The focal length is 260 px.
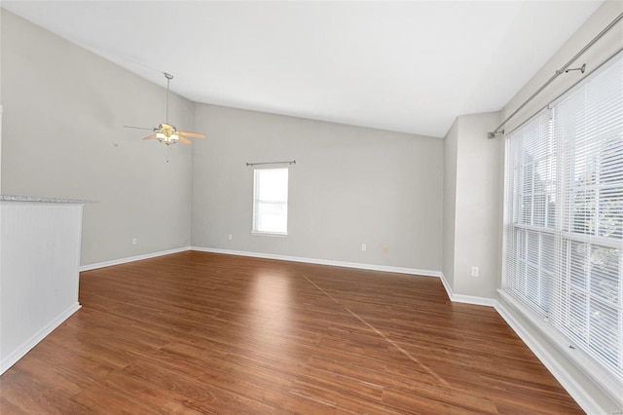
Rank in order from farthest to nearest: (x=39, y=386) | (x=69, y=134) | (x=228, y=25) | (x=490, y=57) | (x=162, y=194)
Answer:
1. (x=162, y=194)
2. (x=69, y=134)
3. (x=228, y=25)
4. (x=490, y=57)
5. (x=39, y=386)

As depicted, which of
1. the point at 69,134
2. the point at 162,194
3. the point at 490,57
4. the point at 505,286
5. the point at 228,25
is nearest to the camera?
the point at 490,57

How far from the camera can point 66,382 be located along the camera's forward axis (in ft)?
5.32

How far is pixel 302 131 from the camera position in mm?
5309

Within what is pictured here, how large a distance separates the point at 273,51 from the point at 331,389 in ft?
9.50

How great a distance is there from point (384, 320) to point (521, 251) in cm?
149

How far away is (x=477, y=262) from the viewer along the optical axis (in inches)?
122

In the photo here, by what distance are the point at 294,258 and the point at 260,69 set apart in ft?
11.6

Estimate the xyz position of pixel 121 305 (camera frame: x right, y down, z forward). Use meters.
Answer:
(-2.11, 1.08, 2.87)

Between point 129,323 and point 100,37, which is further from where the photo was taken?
point 100,37

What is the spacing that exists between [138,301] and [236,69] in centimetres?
306

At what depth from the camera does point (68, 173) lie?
4027mm

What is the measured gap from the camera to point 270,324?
8.14 ft

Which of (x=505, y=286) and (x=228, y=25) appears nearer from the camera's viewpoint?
(x=228, y=25)

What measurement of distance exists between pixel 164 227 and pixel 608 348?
6.50m

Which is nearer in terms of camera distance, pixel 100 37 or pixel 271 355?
pixel 271 355

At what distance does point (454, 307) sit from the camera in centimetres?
302

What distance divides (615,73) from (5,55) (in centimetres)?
596

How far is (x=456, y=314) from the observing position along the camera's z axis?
282 centimetres

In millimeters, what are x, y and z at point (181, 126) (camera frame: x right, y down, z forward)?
(-3006, -1880, 6000)

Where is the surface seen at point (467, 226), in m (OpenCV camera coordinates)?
(1.88, 0.23, 3.12)

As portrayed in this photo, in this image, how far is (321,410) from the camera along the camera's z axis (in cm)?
143

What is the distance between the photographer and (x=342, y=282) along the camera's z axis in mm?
3938
